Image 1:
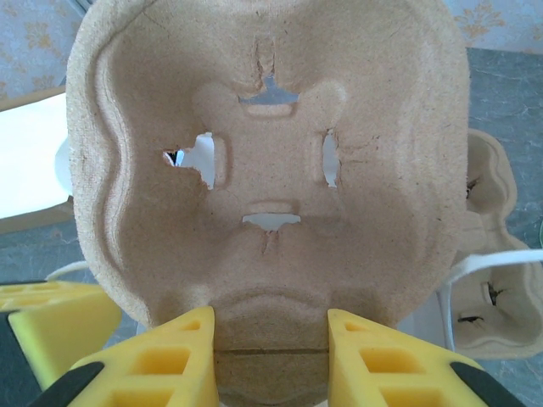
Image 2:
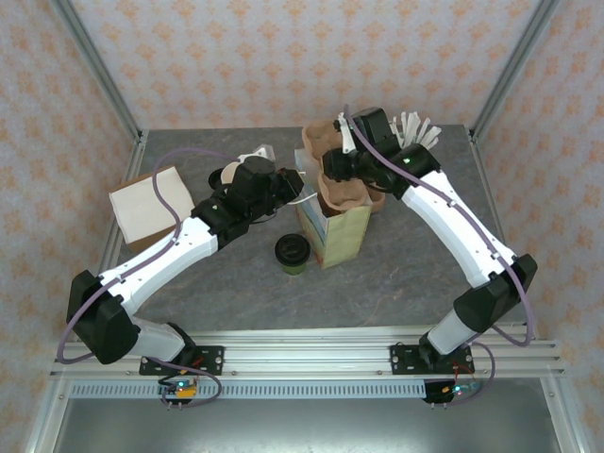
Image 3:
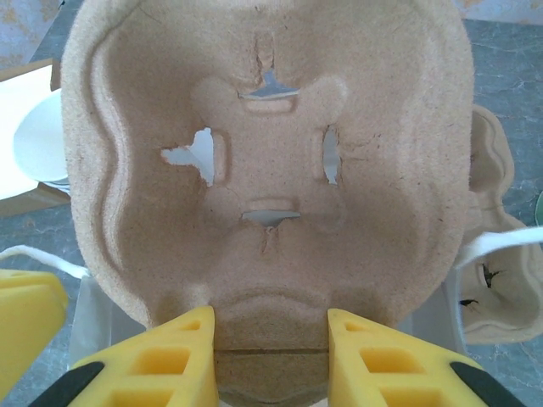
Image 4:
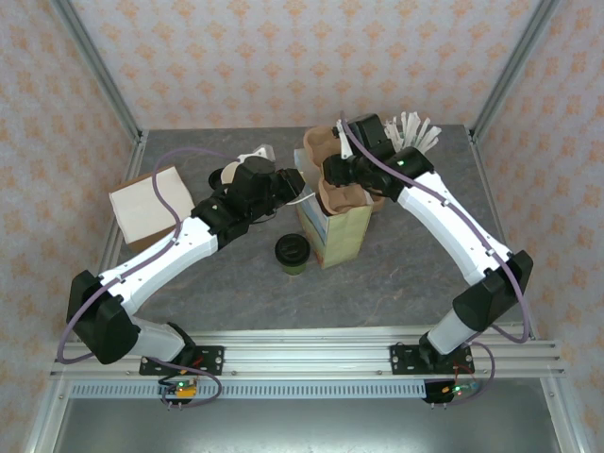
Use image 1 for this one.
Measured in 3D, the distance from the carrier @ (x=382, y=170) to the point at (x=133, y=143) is 0.07 m.
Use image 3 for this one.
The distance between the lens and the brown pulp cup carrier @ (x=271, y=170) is 0.12 m.
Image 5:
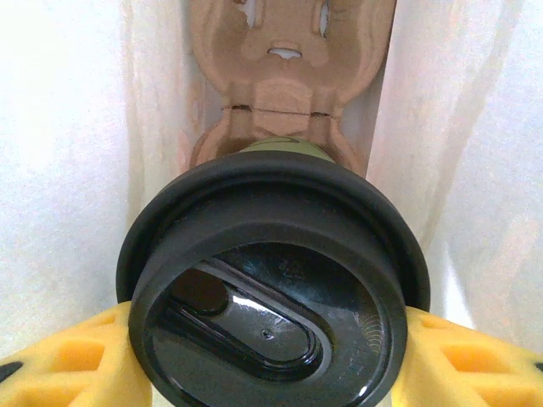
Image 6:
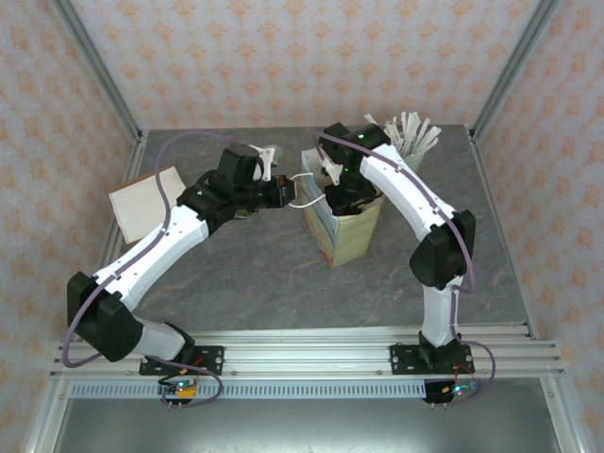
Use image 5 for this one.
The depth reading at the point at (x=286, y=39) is 0.21 m.
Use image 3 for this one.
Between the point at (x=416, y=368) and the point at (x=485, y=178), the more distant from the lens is the point at (x=485, y=178).
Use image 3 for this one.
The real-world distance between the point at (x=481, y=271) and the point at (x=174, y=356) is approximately 0.30 m.
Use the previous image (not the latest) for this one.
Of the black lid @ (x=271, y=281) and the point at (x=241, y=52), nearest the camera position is the black lid @ (x=271, y=281).
